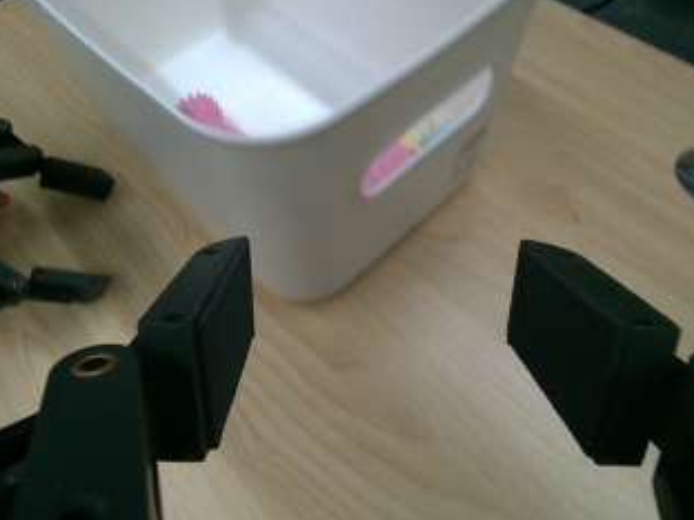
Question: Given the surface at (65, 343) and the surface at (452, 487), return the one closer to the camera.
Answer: The surface at (452, 487).

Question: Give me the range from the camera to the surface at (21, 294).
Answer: 247 mm.

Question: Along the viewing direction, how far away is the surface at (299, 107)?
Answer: 349 mm.

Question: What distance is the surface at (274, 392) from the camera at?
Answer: 257 mm.

